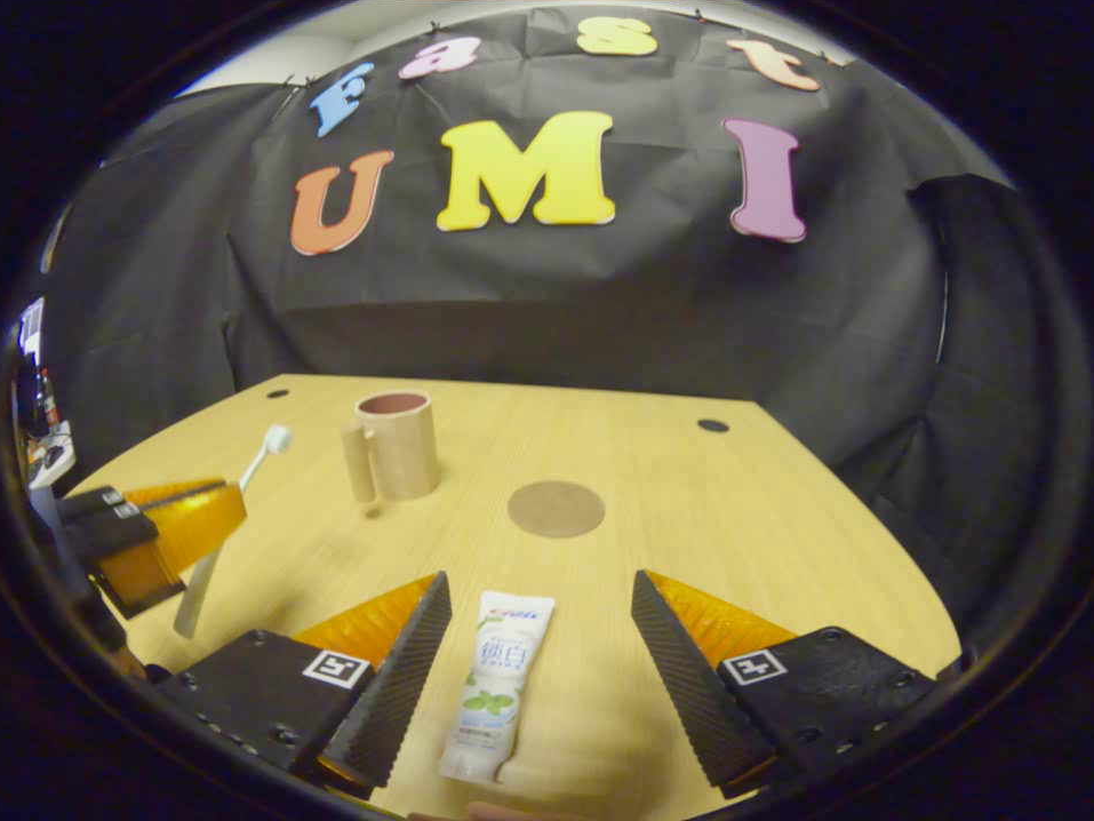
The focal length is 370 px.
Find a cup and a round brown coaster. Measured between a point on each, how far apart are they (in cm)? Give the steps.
Cup: pixel (396, 445), depth ~ 31.7 cm
Round brown coaster: pixel (556, 508), depth ~ 33.6 cm
Offset across the image ~ 16.3 cm
Depth offset = 33.6 - 31.7 = 1.9 cm
Straight-line distance = sqrt(offset across the image**2 + depth offset**2) = sqrt(16.3**2 + 1.9**2) = 16.4 cm
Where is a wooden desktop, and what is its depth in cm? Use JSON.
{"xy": [771, 535], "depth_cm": 27.9}
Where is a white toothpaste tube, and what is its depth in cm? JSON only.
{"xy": [497, 684], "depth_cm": 14.6}
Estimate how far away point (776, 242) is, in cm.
48.5
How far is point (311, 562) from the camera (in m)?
0.235
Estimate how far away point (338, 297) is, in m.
0.713
